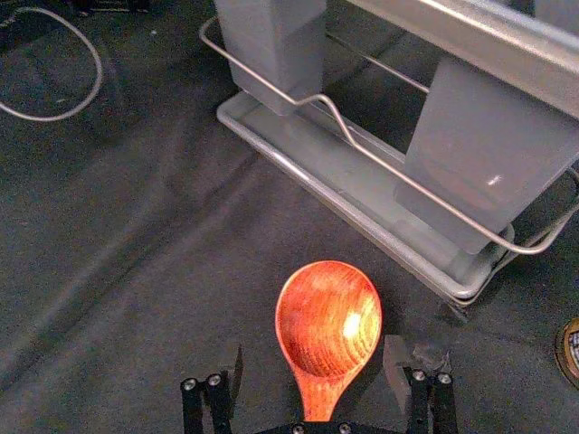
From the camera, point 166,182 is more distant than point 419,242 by 0.04 m.
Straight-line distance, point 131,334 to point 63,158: 0.17 m.
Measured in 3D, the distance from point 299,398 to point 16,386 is 0.17 m.
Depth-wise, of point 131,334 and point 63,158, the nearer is point 131,334.
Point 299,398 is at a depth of 0.20 m.
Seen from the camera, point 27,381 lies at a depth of 0.21 m.
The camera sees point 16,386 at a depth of 0.21 m.
